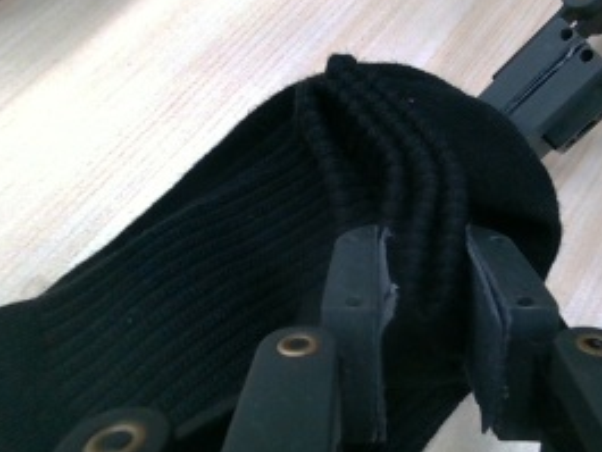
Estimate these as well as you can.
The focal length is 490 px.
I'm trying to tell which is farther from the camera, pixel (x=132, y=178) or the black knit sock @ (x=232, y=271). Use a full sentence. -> Between the black knit sock @ (x=232, y=271) and pixel (x=132, y=178), the one that lies farther from the camera is pixel (x=132, y=178).
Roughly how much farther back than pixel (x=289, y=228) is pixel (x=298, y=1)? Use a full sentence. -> Pixel (x=298, y=1) sits deeper in the scene than pixel (x=289, y=228), by 6.6 centimetres.
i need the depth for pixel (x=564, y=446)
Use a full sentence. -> The depth of pixel (x=564, y=446) is 6.1 centimetres.
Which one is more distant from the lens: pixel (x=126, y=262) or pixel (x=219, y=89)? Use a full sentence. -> Comparing pixel (x=126, y=262) with pixel (x=219, y=89), the object at greater depth is pixel (x=219, y=89).
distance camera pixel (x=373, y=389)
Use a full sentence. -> From the lens, pixel (x=373, y=389) is about 7.0 centimetres away.
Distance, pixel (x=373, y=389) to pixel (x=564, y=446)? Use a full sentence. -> The estimated distance from pixel (x=564, y=446) to pixel (x=373, y=389) is 2.7 centimetres.
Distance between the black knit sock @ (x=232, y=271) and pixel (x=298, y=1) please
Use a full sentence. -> The real-world distance between the black knit sock @ (x=232, y=271) and pixel (x=298, y=1) is approximately 10.8 centimetres.
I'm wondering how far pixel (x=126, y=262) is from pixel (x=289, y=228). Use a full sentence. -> In the real scene, pixel (x=289, y=228) and pixel (x=126, y=262) are separated by 3.2 centimetres, point to point.
